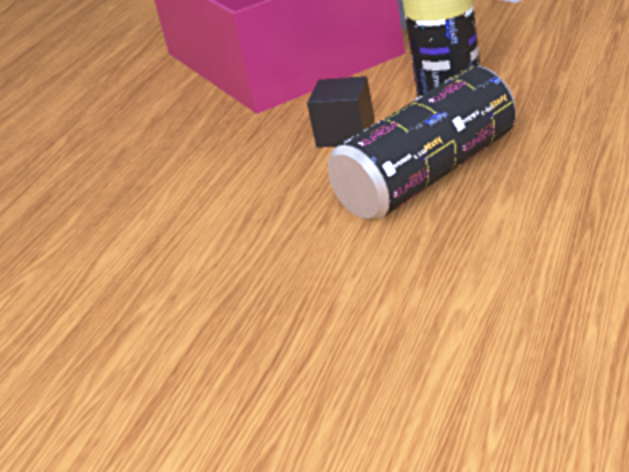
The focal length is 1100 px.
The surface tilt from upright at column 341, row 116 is 0 deg.
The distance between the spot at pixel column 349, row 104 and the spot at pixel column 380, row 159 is 4.4 in.
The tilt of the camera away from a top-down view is 58 deg.
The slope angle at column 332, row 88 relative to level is 0 deg.
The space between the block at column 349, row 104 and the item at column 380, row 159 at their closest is 1.7 in.
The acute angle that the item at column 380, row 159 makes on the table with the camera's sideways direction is 43 deg.
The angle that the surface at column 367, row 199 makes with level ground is 90 deg.
